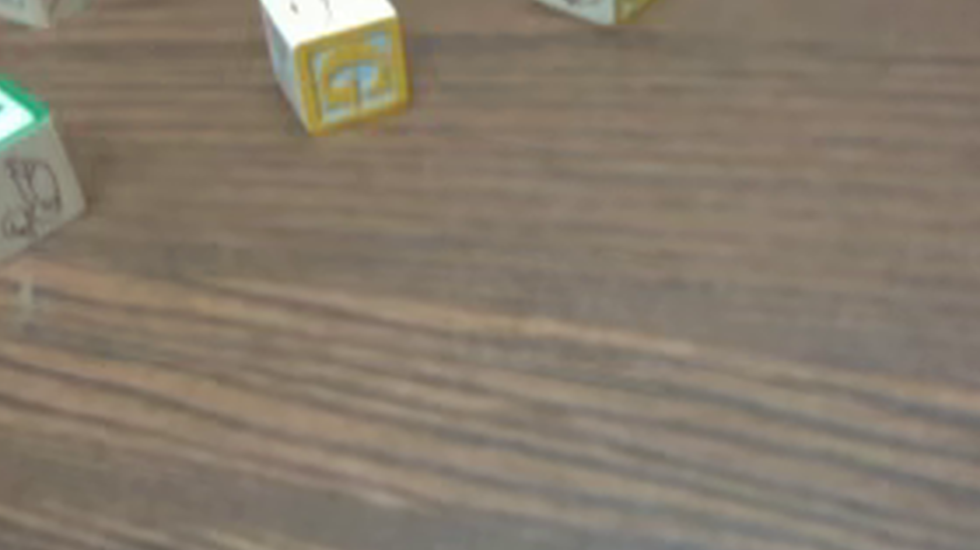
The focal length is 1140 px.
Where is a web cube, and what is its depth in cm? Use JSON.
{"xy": [327, 15], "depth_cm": 29.8}
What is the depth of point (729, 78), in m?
0.312
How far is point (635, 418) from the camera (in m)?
0.236
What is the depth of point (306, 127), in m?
0.310
